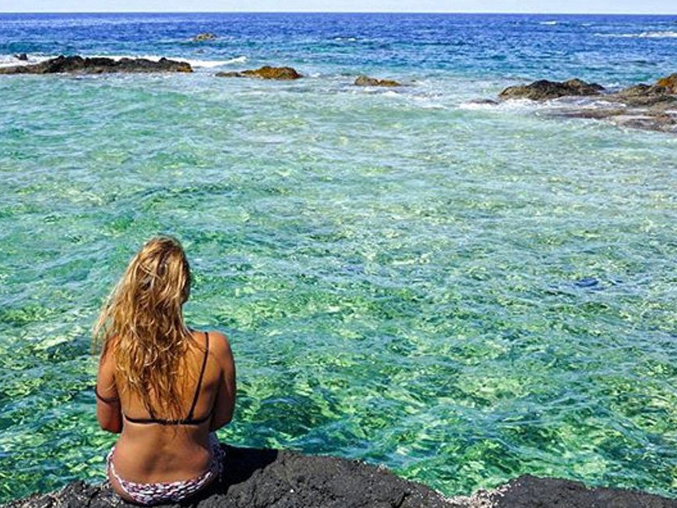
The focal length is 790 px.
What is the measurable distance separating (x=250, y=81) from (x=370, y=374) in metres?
29.6

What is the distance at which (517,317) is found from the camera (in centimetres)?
943

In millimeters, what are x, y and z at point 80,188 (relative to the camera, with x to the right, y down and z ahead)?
(-5017, -1273, 15386)

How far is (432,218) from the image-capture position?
13488mm

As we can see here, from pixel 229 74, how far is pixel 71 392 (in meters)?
32.4

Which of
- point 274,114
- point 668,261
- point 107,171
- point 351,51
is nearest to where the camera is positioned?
point 668,261

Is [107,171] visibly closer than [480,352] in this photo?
No

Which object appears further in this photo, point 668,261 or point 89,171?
point 89,171

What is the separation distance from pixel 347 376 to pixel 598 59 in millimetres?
49071

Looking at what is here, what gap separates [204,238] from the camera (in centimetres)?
1252

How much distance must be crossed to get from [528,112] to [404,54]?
31859 mm

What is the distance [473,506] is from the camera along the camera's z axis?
4.79 meters

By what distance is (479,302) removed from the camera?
32.4 ft

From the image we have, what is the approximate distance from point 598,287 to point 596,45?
211ft

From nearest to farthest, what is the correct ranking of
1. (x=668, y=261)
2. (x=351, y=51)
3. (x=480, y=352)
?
1. (x=480, y=352)
2. (x=668, y=261)
3. (x=351, y=51)

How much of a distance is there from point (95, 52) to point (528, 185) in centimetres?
5052

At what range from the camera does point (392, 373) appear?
26.7 ft

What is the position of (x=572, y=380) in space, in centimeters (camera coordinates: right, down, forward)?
(238, 129, 796)

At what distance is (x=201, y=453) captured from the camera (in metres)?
4.66

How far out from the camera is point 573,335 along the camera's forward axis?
8.93 metres

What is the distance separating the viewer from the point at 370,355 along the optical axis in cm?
850

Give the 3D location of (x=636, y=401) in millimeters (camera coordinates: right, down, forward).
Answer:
(2876, 1426, 7548)

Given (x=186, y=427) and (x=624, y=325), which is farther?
(x=624, y=325)
